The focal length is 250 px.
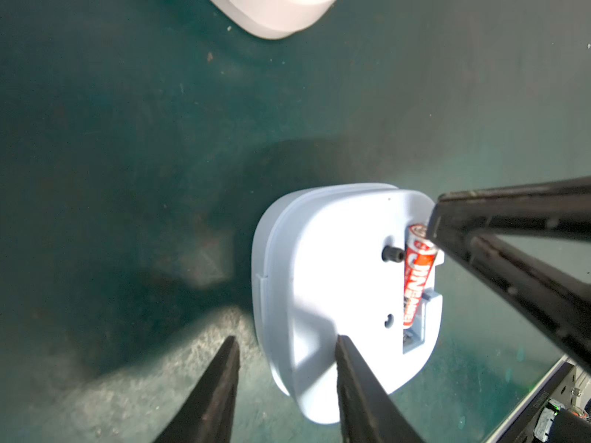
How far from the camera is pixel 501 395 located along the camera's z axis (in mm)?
261

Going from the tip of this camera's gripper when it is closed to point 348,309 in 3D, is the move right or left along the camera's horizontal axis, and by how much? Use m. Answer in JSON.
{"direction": "right", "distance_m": 0.023}

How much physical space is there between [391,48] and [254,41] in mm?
82

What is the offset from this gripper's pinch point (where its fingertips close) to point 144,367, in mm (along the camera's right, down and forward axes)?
(-56, 6, 0)

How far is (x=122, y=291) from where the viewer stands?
89 mm

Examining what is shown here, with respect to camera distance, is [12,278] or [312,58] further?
[312,58]

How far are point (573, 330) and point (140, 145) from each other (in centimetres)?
14.3

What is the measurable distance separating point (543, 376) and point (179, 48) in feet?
1.55

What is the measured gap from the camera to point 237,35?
9.7cm

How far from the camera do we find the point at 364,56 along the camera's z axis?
0.422ft

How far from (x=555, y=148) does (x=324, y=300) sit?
326mm

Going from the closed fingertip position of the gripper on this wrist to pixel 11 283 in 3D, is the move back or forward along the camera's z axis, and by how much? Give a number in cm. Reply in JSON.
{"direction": "back", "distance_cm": 2.2}

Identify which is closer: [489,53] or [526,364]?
[489,53]

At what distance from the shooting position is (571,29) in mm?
253

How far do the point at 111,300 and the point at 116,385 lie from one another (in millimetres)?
32

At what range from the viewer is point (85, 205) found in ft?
0.27

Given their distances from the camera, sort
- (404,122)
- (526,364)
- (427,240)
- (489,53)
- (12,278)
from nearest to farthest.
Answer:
(12,278)
(427,240)
(404,122)
(489,53)
(526,364)

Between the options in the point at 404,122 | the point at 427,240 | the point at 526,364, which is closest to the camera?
the point at 427,240

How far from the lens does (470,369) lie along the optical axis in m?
0.22

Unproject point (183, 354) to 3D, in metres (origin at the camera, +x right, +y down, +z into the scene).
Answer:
(-0.047, 0.052, 0.103)

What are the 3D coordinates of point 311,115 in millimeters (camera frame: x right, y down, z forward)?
(8, -48, 118)

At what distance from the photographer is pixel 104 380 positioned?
91mm

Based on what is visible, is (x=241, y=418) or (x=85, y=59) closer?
(x=85, y=59)

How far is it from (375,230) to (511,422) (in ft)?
1.12

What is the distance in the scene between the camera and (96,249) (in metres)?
0.08

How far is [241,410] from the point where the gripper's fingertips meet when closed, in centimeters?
5.0

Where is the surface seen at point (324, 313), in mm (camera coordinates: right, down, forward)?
(10, 31, 91)
